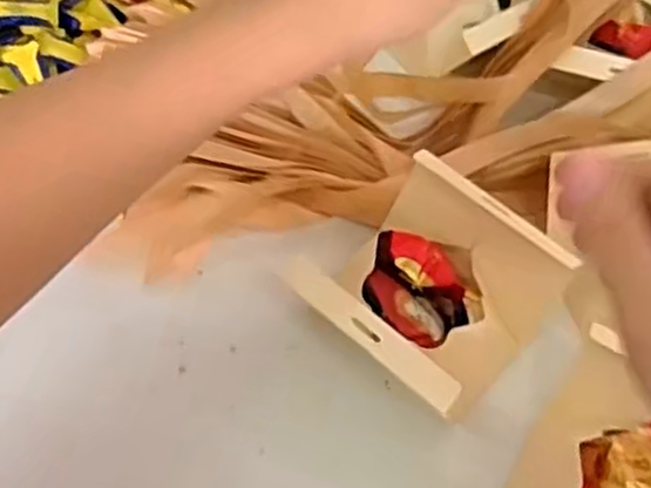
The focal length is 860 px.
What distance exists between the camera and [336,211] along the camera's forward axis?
24.20 inches

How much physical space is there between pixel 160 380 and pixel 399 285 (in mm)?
160

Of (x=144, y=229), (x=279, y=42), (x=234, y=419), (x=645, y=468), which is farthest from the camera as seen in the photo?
(x=144, y=229)

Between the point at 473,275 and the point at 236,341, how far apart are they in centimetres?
16.0

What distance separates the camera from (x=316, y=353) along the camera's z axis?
1.836ft

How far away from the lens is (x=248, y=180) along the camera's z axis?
1.984 feet

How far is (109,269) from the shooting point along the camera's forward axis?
57.1cm

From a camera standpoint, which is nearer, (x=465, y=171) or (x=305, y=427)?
(x=305, y=427)

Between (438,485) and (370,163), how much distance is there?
22.6cm

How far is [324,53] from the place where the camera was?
0.36 metres

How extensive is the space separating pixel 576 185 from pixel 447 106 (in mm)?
338

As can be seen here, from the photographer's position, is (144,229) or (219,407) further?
(144,229)

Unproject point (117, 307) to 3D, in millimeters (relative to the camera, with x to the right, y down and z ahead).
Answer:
(-135, 42, 559)

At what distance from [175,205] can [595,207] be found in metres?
0.34

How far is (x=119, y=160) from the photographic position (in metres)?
0.34

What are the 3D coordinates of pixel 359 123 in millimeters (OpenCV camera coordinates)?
(24, -86, 618)

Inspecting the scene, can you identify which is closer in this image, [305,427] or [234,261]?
[305,427]

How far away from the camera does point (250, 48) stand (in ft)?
1.15

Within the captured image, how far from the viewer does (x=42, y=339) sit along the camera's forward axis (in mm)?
533

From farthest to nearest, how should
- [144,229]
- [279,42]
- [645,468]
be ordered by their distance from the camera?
[144,229] > [645,468] > [279,42]

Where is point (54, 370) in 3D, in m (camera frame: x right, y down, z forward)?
(-0.165, 0.077, 0.525)

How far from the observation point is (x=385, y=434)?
0.53 metres

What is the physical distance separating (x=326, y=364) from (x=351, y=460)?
6.6cm
